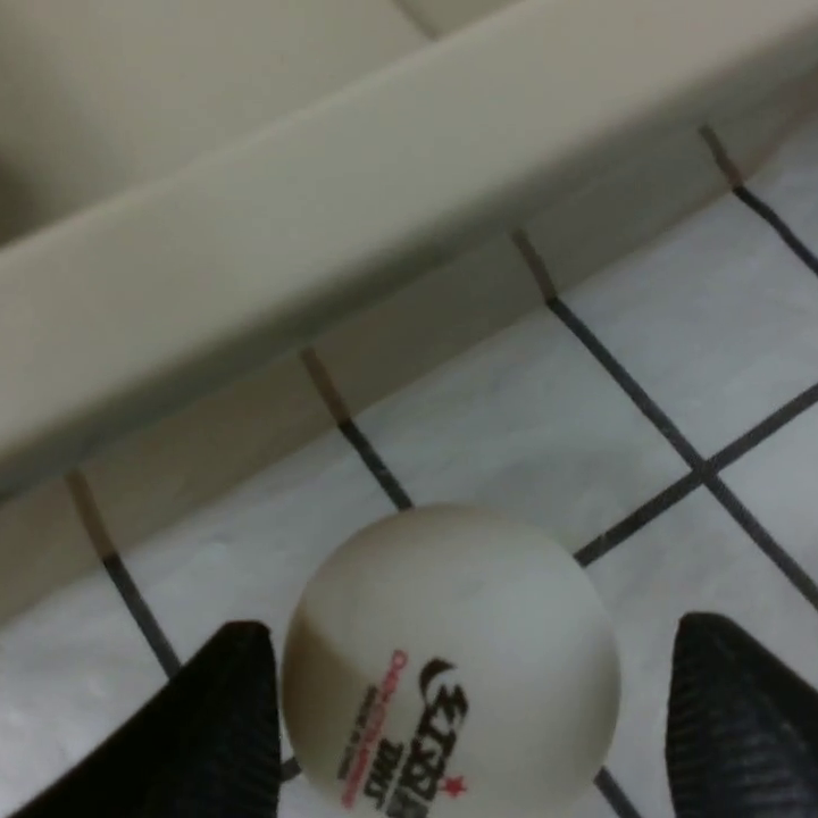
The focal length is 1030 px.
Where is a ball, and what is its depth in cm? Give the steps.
Pixel: (448, 674)
Edges: (283, 661), (618, 661)
Span in pixels = 618 - 283 = 335 px
Actual span ≈ 3.6 cm
Depth = focal length · actual span / span in pixels = 1030 · 3.6 / 335 = 11.1 cm
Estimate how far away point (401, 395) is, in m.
0.157
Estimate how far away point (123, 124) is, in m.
0.183
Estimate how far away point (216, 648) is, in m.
0.108
